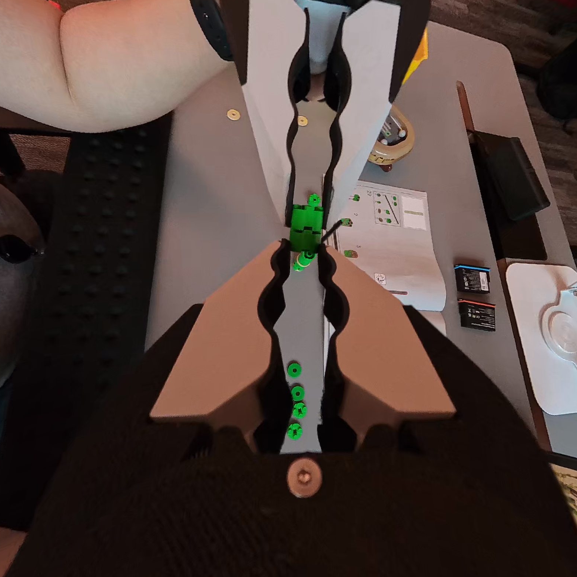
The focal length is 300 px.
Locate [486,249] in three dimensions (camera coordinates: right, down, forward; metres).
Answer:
(0.322, -0.066, 0.459)

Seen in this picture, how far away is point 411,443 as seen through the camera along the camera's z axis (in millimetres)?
61

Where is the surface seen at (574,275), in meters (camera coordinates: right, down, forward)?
(0.495, -0.024, 0.481)

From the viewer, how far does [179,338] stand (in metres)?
0.086

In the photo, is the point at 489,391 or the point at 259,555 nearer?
the point at 259,555

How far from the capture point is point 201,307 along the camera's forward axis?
9.6 cm

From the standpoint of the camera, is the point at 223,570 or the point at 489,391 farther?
the point at 489,391

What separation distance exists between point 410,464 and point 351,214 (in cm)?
40.0

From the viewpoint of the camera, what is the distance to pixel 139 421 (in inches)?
2.63

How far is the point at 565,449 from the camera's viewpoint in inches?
15.88

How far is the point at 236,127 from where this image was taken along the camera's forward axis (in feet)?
1.358

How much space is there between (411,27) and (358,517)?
0.572 ft

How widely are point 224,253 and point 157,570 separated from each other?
0.340 meters

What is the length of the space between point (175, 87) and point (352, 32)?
0.709 ft

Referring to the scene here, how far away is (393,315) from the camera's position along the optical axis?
89mm

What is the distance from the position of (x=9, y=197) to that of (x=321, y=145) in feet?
1.322

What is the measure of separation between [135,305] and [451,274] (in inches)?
16.50

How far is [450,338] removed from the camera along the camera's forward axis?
1.337ft

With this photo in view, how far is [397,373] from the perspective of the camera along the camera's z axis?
0.237 ft

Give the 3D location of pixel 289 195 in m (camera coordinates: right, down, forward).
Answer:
(0.001, -0.045, 0.139)
